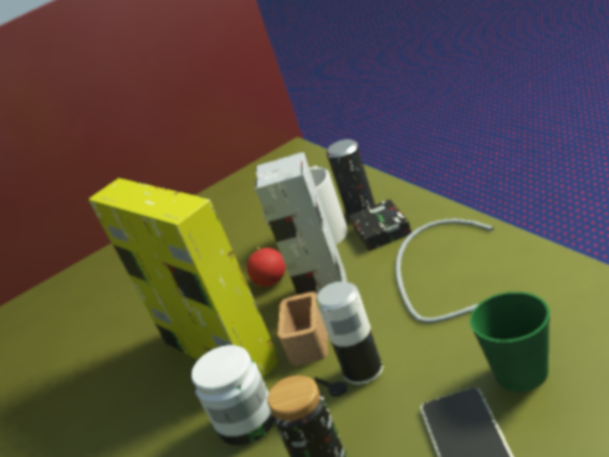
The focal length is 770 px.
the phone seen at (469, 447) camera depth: 83.9 cm
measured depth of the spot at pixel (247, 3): 155.2 cm
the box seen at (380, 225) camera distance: 124.1 cm
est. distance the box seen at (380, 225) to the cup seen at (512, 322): 36.1 cm
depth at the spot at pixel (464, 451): 83.6 cm
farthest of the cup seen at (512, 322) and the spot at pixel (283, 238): the spot at pixel (283, 238)
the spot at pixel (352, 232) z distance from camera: 130.1 cm
